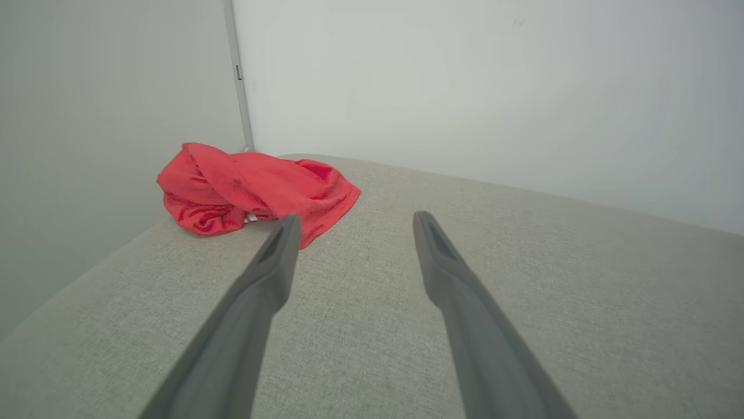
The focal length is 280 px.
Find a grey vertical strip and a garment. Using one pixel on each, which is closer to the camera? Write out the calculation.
Grey vertical strip: pixel (239, 71), depth ≈ 76.6 cm
Garment: pixel (228, 190), depth ≈ 30.1 cm
Depths: 30.1 < 76.6
Closer: garment
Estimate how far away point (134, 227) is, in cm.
58.6
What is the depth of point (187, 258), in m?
0.290
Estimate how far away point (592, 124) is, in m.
0.571
